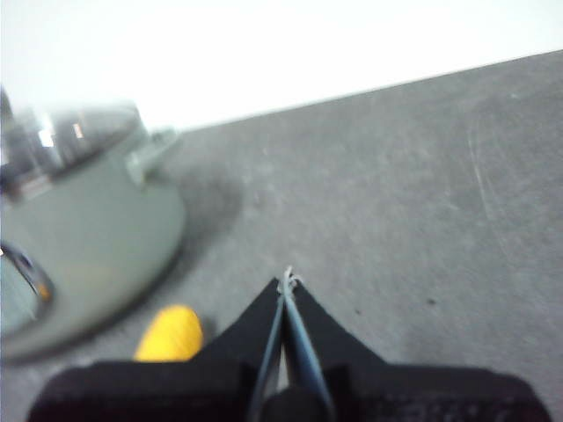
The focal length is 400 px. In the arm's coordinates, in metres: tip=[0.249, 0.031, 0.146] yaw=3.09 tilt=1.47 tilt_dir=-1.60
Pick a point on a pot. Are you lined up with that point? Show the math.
Pot: pixel (89, 229)
Spot straight below the gripper: below the image
Offset right in the image ~ -0.160 m
Offset up in the image ~ 0.153 m
Image right, in the arm's axes = (cos(yaw), sin(yaw)) = (cos(3.09), sin(3.09)) = (-0.999, 0.052)
Image up, in the arm's axes = (-sin(yaw), cos(yaw)) = (-0.052, -0.999)
Move = offset right * image right + offset up * image up = -0.160 * (-0.999, 0.052) + 0.153 * (-0.052, -0.999) = (0.152, -0.161) m
Target = tip + move = (0.249, 0.031) + (0.152, -0.161) = (0.401, -0.130) m
Distance to move = sqrt(0.152**2 + (-0.161)**2) = 0.221 m
Lined up (within 0.02 m)? 0.221 >= 0.02, so no
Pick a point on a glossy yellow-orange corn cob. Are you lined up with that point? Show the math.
Glossy yellow-orange corn cob: pixel (169, 334)
Spot straight below the gripper: below the image
Offset right in the image ~ -0.105 m
Offset up in the image ~ 0.097 m
Image right, in the arm's axes = (cos(yaw), sin(yaw)) = (cos(3.09), sin(3.09)) = (-0.999, 0.052)
Image up, in the arm's axes = (-sin(yaw), cos(yaw)) = (-0.052, -0.999)
Move = offset right * image right + offset up * image up = -0.105 * (-0.999, 0.052) + 0.097 * (-0.052, -0.999) = (0.100, -0.102) m
Target = tip + move = (0.249, 0.031) + (0.100, -0.102) = (0.349, -0.071) m
Distance to move = sqrt(0.100**2 + (-0.102)**2) = 0.143 m
Lined up (within 0.02 m)? 0.143 >= 0.02, so no
